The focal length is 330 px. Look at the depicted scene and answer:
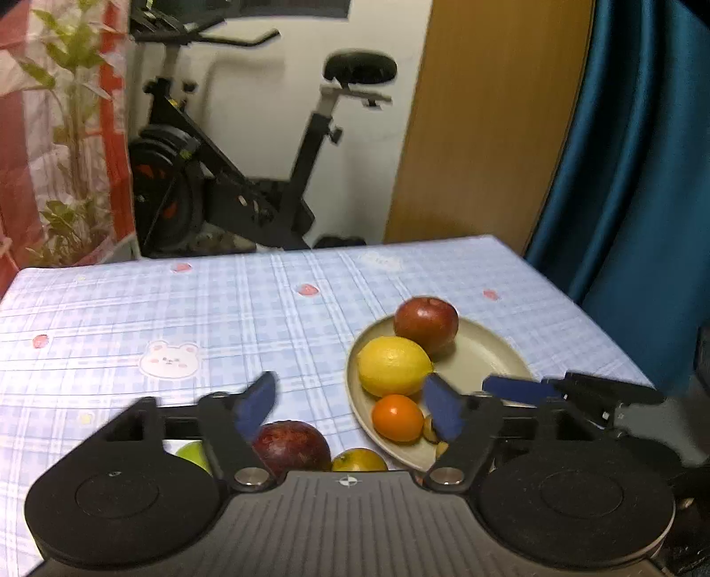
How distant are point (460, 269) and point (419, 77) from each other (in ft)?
1.150

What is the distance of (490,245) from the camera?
1.995ft

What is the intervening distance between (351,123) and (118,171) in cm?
81.6

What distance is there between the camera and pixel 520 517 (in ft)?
0.150

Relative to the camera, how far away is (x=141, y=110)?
30.90 inches

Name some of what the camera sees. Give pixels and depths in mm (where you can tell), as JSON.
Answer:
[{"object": "blue curtain", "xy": [643, 177]}, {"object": "beige plate", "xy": [497, 355], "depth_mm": 350}, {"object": "wooden panel", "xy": [488, 133], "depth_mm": 530}, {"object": "yellow-orange fruit", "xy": [360, 459], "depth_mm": 202}, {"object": "dark red fruit", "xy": [291, 446], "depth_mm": 190}, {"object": "lemon", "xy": [392, 366], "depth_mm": 267}]

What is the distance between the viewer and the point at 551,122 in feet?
1.617

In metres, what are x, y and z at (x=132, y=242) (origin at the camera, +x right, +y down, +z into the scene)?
(-0.801, -0.186, 0.965)

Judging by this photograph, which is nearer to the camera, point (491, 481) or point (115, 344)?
point (491, 481)

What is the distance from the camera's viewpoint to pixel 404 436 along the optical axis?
0.244 metres

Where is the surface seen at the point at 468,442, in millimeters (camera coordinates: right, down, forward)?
(27, 37, 74)

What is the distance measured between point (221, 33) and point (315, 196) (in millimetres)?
756

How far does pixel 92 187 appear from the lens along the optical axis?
68.6 cm

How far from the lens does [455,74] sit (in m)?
0.477

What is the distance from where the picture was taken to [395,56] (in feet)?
3.111

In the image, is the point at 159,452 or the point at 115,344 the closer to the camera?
the point at 159,452

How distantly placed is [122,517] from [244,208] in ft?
3.493

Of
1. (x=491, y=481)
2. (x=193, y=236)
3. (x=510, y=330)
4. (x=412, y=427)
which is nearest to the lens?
(x=491, y=481)
